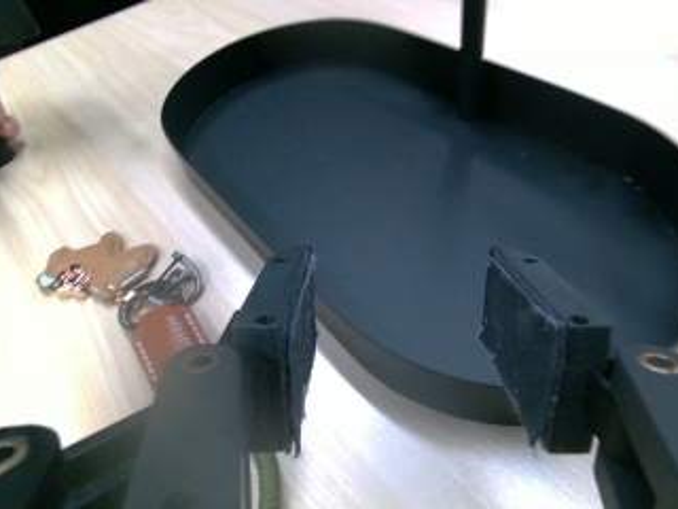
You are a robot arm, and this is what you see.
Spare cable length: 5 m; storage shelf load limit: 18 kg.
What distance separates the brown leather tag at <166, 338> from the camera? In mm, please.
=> 184 mm.
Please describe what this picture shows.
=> A dark, rounded tray with an upright post stands on a light wood-grain surface beside a keychain with a brown bear-shaped charm and a leather tag, with two black gripper jaws in the foreground.
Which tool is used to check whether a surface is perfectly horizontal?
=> A spirit level
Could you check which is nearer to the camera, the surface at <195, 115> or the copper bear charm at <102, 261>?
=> The copper bear charm at <102, 261>.
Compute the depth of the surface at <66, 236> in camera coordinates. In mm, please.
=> 249 mm.
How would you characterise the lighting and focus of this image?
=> The scene is brightly lit, and the image is somewhat soft, with some overexposed areas.
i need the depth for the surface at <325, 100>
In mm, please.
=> 298 mm.
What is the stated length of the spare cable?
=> 5 m
